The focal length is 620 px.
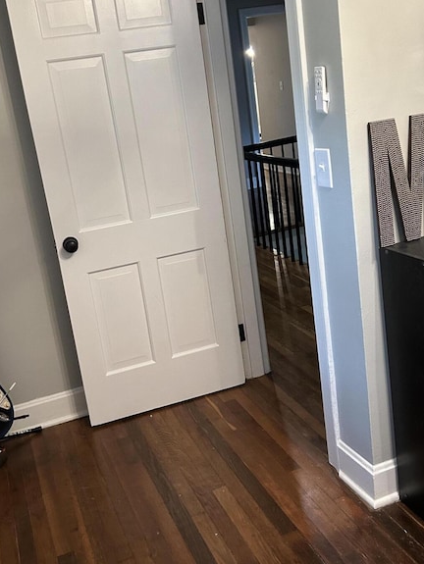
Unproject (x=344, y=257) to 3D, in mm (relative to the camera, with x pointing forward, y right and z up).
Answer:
(1979, 426, 80)

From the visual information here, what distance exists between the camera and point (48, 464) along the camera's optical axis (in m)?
2.64

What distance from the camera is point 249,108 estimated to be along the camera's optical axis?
707cm

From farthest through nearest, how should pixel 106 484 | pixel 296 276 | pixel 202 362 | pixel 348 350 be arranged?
1. pixel 296 276
2. pixel 202 362
3. pixel 106 484
4. pixel 348 350

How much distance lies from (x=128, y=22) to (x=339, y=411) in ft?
5.74

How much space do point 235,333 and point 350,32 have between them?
161 cm

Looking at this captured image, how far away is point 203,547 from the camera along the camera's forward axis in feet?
6.80

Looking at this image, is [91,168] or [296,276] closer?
[91,168]

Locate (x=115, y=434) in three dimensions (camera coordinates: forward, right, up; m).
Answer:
(2.80, -0.43, -0.67)

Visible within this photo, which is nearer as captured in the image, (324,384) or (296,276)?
(324,384)

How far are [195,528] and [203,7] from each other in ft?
6.85

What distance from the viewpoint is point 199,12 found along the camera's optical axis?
2614mm

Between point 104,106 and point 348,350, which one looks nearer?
point 348,350

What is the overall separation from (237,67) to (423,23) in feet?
17.6

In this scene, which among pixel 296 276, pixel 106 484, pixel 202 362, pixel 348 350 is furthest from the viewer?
pixel 296 276

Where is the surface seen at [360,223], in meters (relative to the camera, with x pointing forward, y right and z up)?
(1.89, 0.46, 0.18)

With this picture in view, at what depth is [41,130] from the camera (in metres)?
2.46

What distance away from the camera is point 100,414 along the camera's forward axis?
9.37ft

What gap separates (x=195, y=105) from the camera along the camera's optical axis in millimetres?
2655

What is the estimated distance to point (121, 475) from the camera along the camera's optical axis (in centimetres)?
251

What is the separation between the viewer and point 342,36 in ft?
5.64

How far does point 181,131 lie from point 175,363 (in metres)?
1.07

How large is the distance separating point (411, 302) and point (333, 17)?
2.85ft
